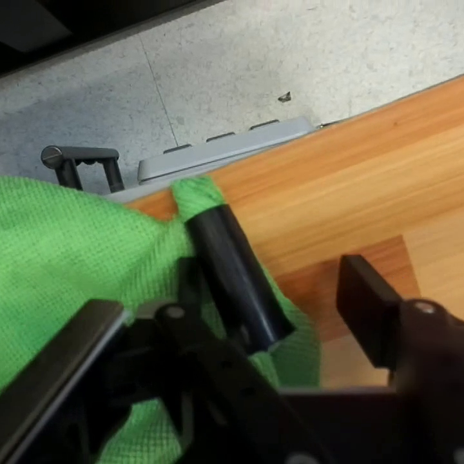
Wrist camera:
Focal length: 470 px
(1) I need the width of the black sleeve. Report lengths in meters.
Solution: From the image, the width of the black sleeve is estimated at 0.021 m.
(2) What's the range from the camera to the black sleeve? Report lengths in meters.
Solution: The black sleeve lies at roughly 0.168 m from the camera.
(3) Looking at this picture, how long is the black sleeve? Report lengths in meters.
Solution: The length of the black sleeve is about 0.054 m.
